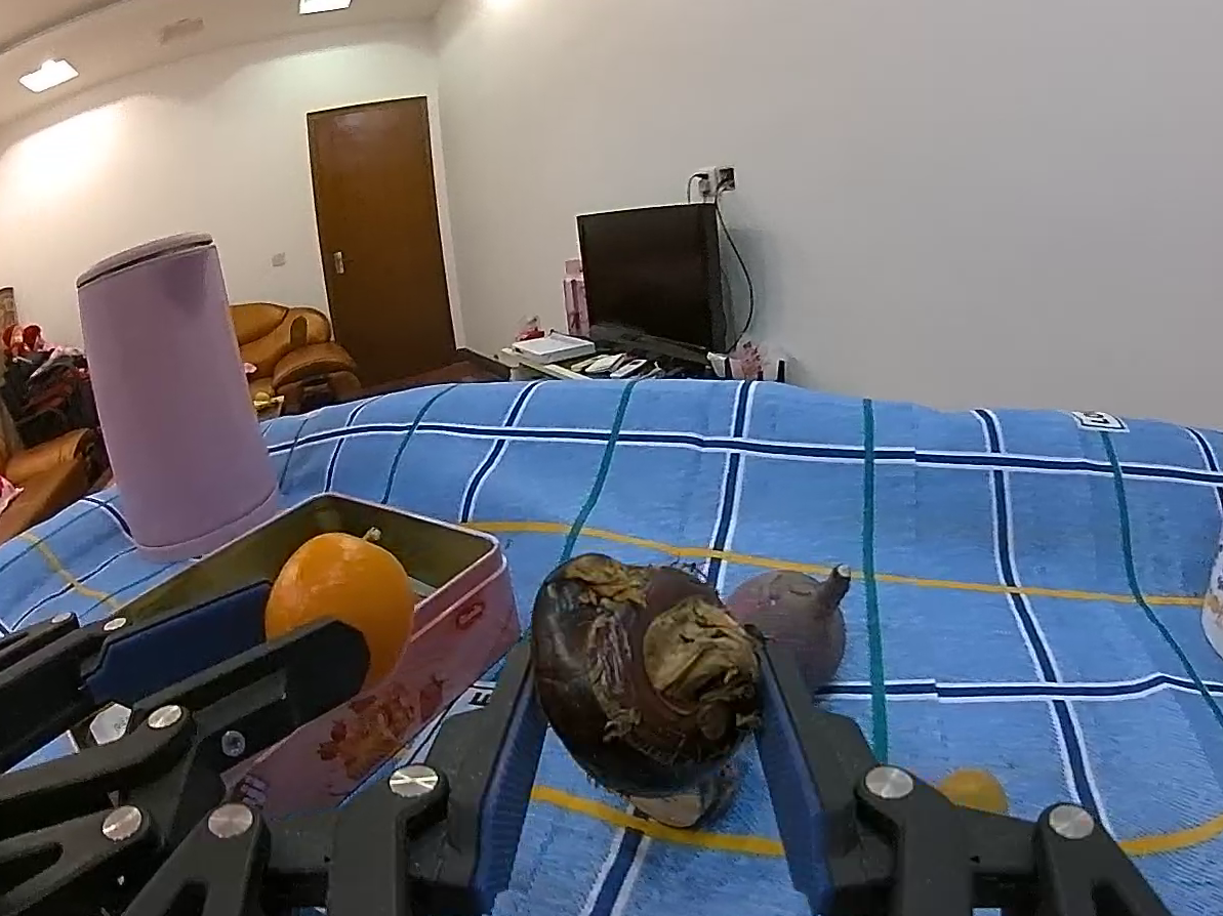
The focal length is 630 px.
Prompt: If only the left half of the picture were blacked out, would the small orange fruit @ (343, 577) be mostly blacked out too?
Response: Yes

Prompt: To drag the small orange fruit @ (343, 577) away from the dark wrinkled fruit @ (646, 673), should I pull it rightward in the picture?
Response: No

